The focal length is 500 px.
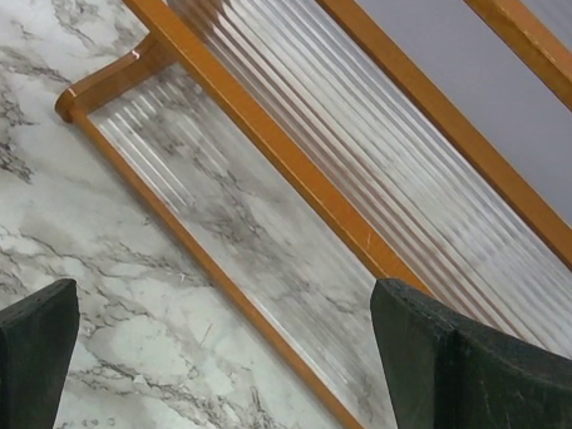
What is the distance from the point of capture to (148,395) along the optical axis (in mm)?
379

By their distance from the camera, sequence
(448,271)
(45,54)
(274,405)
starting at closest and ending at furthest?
(274,405) → (45,54) → (448,271)

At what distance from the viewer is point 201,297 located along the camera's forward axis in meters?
0.421

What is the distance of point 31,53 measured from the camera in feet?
1.462

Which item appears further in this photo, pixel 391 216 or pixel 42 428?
pixel 391 216

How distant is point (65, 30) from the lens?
0.466 m

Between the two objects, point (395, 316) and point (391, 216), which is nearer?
point (395, 316)

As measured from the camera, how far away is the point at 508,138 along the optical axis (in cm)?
49.2

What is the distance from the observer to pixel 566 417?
64 millimetres

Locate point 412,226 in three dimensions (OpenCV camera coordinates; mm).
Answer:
(130, 13, 524)

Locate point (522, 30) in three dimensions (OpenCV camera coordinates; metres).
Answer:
(0.096, -0.075, 0.209)

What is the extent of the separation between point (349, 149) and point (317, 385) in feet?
0.809

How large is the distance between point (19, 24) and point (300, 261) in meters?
0.348

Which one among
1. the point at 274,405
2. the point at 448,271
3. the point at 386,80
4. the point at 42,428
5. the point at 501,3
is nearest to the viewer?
the point at 42,428

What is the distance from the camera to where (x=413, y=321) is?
11.7 cm

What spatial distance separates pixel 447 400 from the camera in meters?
0.099

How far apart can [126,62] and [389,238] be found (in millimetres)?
303

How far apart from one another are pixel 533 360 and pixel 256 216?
15.22 inches

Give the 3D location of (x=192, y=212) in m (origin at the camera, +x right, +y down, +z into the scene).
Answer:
(-0.085, -0.002, 0.445)

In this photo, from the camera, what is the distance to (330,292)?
464mm

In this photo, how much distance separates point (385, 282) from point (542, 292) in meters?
0.486

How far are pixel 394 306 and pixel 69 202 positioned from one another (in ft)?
1.160

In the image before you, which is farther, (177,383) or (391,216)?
(391,216)
